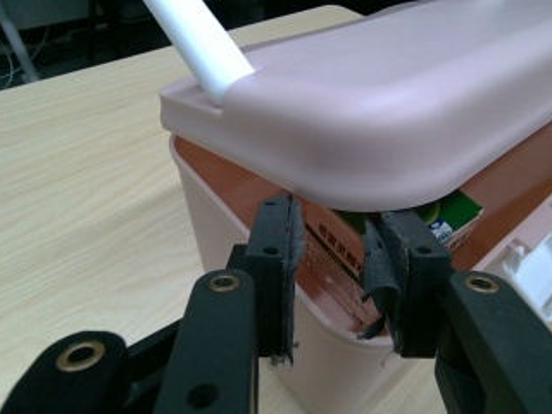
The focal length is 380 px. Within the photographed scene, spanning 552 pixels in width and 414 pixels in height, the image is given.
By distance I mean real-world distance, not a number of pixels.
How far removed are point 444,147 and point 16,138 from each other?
441 millimetres

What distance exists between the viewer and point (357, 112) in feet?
0.287

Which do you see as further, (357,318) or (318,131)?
(357,318)

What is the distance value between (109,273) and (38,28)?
5.805 feet

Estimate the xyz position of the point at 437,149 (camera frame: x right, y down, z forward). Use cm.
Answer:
(4.0, -1.4, 9.0)

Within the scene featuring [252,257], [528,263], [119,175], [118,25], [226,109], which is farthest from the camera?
[118,25]

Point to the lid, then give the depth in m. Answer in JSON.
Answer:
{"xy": [416, 95], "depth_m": 0.088}

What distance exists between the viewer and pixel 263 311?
0.253ft

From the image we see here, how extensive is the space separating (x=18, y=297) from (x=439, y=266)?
30.1 centimetres

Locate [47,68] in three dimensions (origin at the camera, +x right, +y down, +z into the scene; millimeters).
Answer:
(-999, -610, 1702)

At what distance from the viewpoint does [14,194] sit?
34.7cm

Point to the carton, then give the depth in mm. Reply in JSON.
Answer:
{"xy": [452, 214], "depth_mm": 232}

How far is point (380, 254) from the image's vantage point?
0.087 meters

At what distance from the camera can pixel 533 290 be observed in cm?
16.4

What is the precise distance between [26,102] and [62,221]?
211 mm

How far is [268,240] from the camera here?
8.2 cm

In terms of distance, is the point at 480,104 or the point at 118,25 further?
the point at 118,25

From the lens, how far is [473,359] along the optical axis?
59 mm

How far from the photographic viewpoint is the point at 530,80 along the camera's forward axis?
0.369 feet
